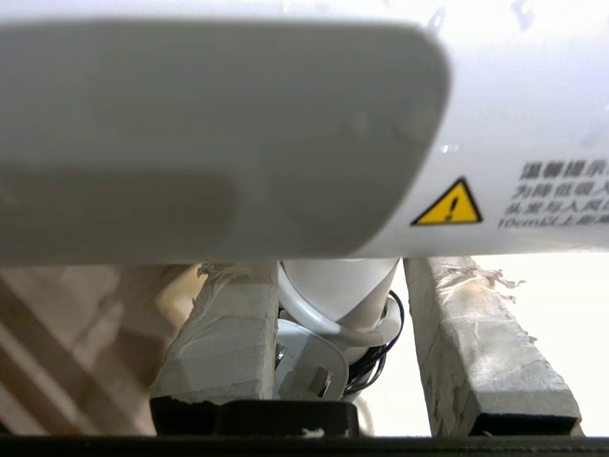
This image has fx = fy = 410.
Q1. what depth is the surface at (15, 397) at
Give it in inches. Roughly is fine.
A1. 22 inches

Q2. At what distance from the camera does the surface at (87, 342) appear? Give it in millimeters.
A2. 740 millimeters

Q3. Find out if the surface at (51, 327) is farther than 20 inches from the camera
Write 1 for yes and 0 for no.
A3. 1

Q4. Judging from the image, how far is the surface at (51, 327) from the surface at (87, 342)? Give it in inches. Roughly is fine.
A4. 3 inches

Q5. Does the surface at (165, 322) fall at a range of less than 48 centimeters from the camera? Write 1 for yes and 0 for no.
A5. 0

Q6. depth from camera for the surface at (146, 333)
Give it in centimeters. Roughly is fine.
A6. 76 centimeters

